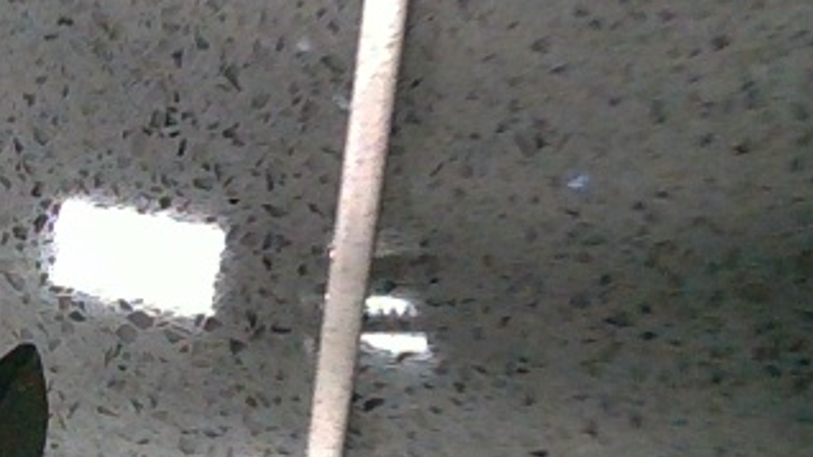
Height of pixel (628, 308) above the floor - 0.0 cm
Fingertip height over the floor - 5.4 cm
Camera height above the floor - 15.1 cm
